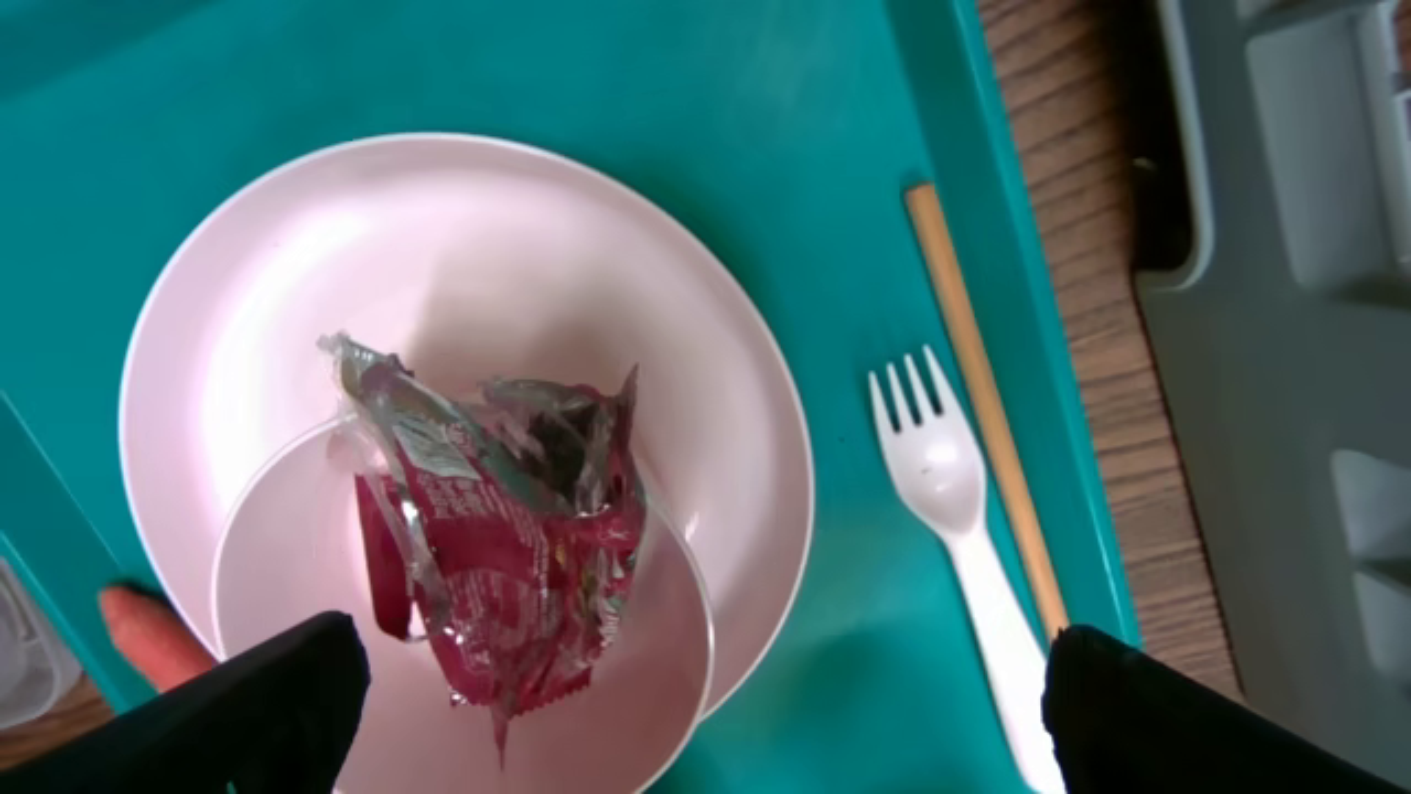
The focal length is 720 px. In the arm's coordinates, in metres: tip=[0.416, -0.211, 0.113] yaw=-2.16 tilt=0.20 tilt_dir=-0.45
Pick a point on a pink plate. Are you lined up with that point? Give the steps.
Pink plate: pixel (453, 245)
Spot straight below the gripper: (715, 425)
Error right in the image ≈ -0.069 m
Error up in the image ≈ 0.048 m
Image right, in the arm's axes = (cos(yaw), sin(yaw)) = (cos(-2.16), sin(-2.16)) = (-0.556, -0.831)
Image up, in the arm's axes = (-sin(yaw), cos(yaw)) = (0.831, -0.556)
Move = error right · image right + error up · image up = -0.069 · (-0.556, -0.831) + 0.048 · (0.831, -0.556) = (0.078, 0.031) m
Goal = tip + move = (0.416, -0.211) + (0.078, 0.031) = (0.494, -0.180) m
Length of the move = √(0.078² + 0.031²) = 0.084 m
Lined up (within 0.02 m)? 0.084 ≥ 0.02, so no
